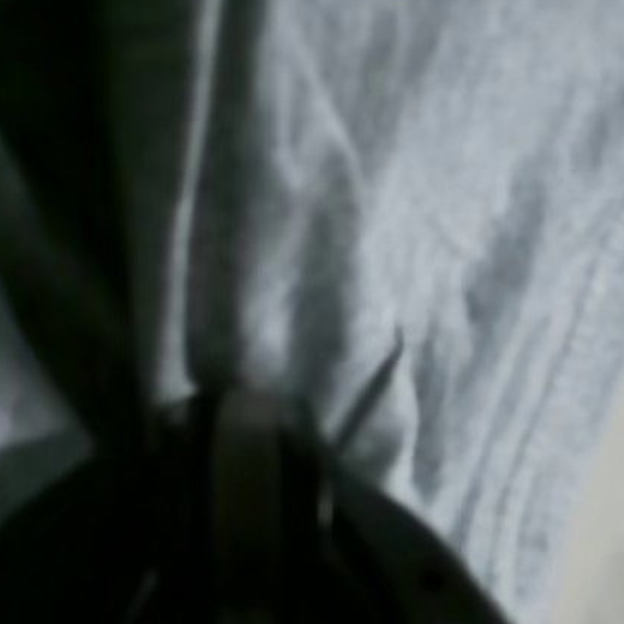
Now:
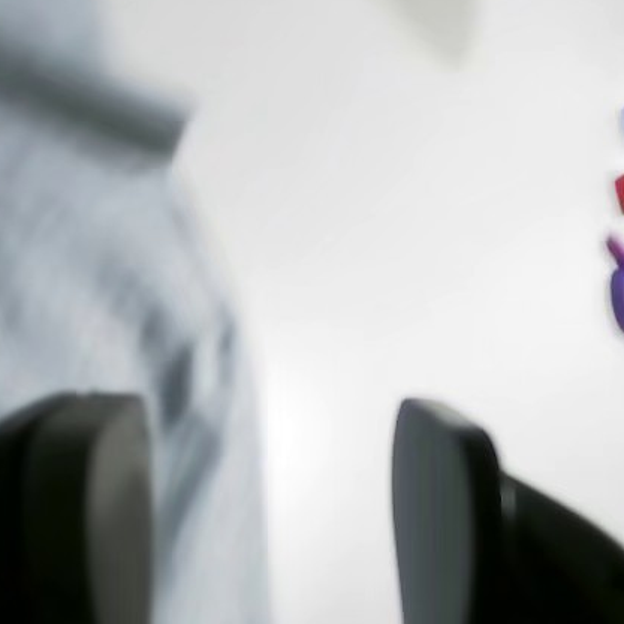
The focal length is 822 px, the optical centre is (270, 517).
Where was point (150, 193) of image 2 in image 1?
out of view
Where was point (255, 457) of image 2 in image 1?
out of view
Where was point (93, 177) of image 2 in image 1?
out of view
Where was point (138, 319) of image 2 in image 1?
out of view
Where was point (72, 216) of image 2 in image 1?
out of view
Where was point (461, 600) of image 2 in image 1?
on the gripper
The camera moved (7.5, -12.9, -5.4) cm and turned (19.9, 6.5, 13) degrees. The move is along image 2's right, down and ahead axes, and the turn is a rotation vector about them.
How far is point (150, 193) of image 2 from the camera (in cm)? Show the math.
Match in image 1: out of view, so can't triangulate
Depth ≈ 26.4 cm
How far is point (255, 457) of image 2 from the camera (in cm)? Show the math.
Match in image 1: out of view, so can't triangulate
Depth ≈ 29.3 cm
